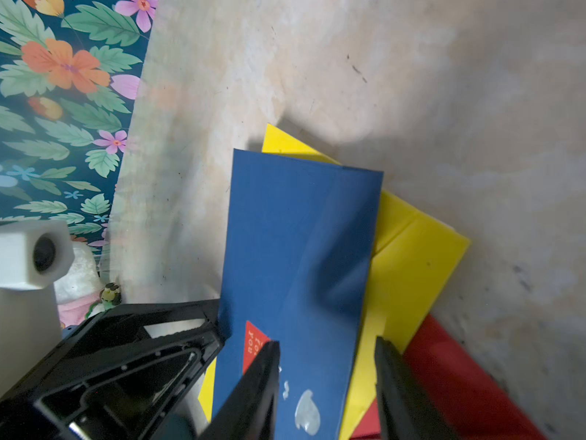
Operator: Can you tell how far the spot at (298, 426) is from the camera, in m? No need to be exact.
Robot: That's 0.11 m.
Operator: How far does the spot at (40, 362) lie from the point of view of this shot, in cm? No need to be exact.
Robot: 15 cm from the camera.
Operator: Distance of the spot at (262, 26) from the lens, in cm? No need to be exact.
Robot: The camera is 16 cm from the spot at (262, 26).
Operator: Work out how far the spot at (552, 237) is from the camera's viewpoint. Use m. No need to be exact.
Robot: 0.06 m from the camera.
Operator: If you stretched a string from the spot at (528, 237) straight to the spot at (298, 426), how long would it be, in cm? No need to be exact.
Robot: Estimated: 12 cm.
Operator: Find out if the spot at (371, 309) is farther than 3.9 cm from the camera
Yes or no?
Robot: yes
